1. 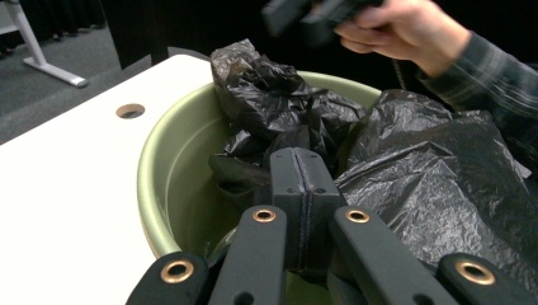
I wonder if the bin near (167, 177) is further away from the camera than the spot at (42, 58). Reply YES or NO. NO
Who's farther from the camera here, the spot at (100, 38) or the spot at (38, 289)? The spot at (100, 38)
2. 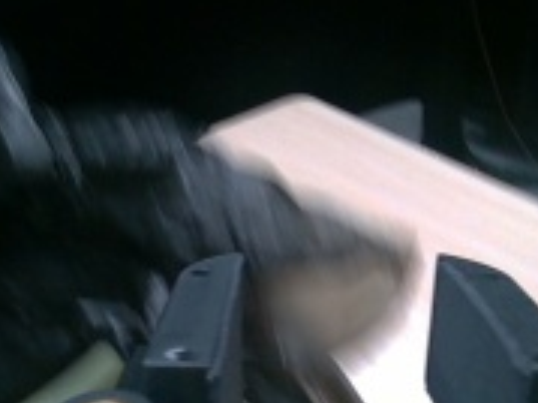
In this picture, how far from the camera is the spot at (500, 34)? 1.610 meters
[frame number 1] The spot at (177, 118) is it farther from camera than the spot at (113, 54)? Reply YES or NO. NO
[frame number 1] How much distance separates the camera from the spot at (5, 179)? 0.361 meters
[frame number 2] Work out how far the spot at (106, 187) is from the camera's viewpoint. 0.192 meters
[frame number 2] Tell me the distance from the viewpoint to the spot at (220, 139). 0.708 meters
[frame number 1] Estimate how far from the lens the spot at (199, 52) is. 1.621 meters
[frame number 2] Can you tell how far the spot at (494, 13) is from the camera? 1.594 meters
